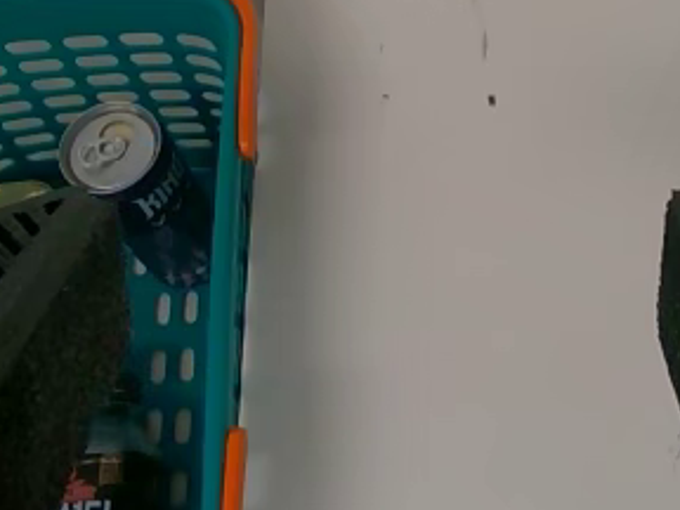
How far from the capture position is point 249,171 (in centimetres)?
46.8

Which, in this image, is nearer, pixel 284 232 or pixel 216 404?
pixel 216 404

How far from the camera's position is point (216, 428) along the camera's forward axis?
388mm

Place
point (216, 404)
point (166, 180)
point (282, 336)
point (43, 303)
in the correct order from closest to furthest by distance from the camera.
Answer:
1. point (43, 303)
2. point (216, 404)
3. point (282, 336)
4. point (166, 180)

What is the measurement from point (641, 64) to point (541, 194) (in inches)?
3.81

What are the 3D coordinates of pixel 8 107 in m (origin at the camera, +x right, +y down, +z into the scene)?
(-0.209, -0.095, 0.606)

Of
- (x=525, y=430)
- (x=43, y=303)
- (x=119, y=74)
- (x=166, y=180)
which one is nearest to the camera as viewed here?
(x=43, y=303)

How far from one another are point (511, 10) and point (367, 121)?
10.7 cm

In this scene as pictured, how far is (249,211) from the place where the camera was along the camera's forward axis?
19.15 inches

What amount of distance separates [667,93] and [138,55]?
0.31 meters

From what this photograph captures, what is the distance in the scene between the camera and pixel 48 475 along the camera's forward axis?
0.345ft

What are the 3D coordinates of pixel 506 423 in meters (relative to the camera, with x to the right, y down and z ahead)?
(0.078, 0.078, 0.437)

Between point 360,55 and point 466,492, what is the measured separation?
9.42 inches

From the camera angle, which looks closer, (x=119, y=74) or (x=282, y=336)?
(x=282, y=336)

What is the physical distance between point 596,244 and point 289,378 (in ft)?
0.54

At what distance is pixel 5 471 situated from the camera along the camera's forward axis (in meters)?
0.09

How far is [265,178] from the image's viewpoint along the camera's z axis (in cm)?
49.8

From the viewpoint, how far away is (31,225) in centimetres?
11.5

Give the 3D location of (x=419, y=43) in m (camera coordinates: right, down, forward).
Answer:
(0.045, -0.120, 0.512)

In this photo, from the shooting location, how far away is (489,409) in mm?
440

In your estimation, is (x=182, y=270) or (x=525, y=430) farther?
(x=182, y=270)

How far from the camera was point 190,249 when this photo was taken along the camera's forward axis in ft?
1.88

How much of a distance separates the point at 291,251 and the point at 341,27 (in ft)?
0.45
